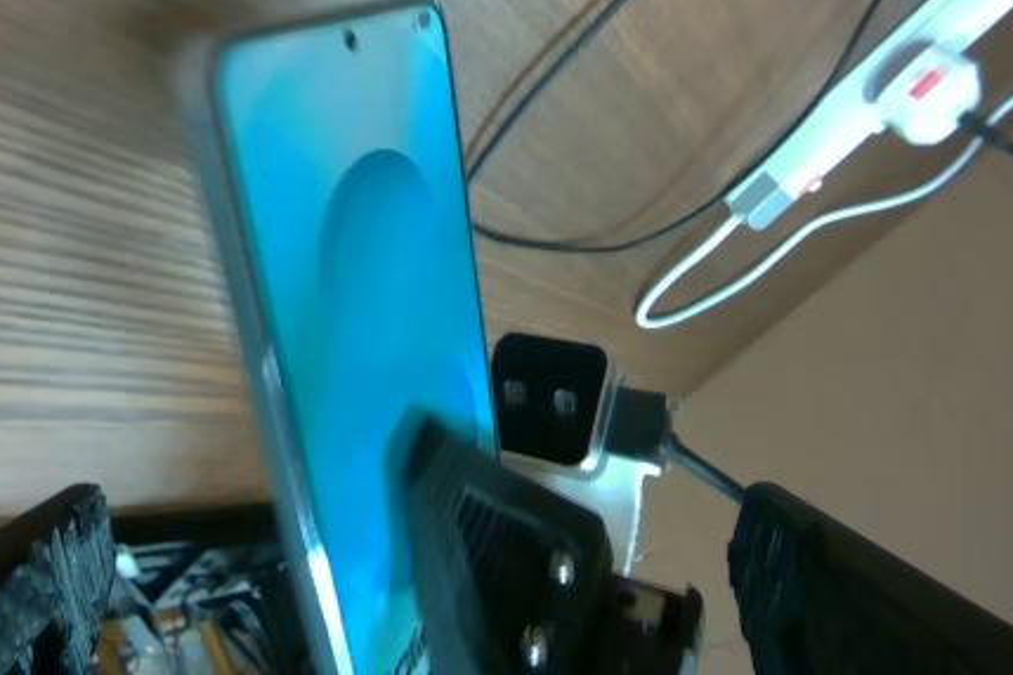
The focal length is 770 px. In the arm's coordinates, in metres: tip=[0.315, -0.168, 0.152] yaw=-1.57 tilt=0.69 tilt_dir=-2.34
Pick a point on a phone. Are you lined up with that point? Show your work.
Phone: pixel (319, 95)
Going straight down, the gripper lands at: (280, 276)
Error right in the picture ≈ 0.017 m
Error up in the picture ≈ 0.013 m
Picture right, in the arm's axes = (cos(yaw), sin(yaw)) = (cos(-1.57), sin(-1.57)) = (0.001, -1.000)
Picture up, in the arm's axes = (-sin(yaw), cos(yaw)) = (1.000, 0.001)
Move = error right × picture right + error up × picture up = 0.017 × (0.001, -1.000) + 0.013 × (1.000, 0.001) = (0.013, -0.017) m
New position = tip + move = (0.315, -0.168) + (0.013, -0.017) = (0.328, -0.185) m
Distance to move = √(0.013² + (-0.017)²) = 0.021 m
Lined up (within 0.02 m)? 0.021 ≥ 0.02, so no
